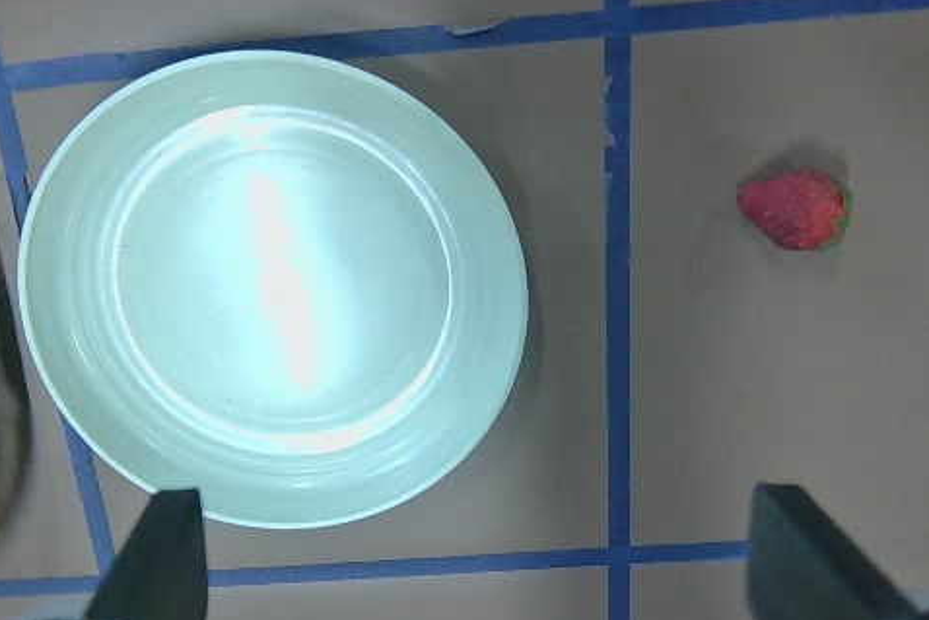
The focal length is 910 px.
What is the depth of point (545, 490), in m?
0.41
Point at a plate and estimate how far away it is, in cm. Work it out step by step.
Pixel: (275, 288)
Edge pixels: (20, 289), (525, 289)
Span in pixels = 525 - 20 = 505 px
Real span ≈ 19.5 cm
Depth = focal length * real span / span in pixels = 910 * 19.5 / 505 = 35.1 cm
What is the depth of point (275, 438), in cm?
38.8
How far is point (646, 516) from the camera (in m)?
0.41
